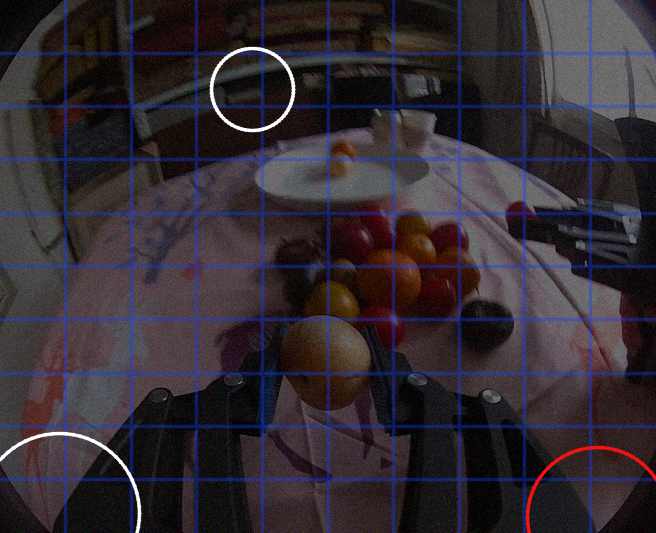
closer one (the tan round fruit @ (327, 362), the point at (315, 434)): the tan round fruit @ (327, 362)
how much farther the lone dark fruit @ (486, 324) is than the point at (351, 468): 3.5 cm
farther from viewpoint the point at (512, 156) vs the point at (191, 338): the point at (512, 156)
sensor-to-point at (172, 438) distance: 5.2 cm
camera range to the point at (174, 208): 38.9 cm
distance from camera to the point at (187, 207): 38.2 cm
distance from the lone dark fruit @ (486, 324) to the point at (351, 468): 12.3 cm
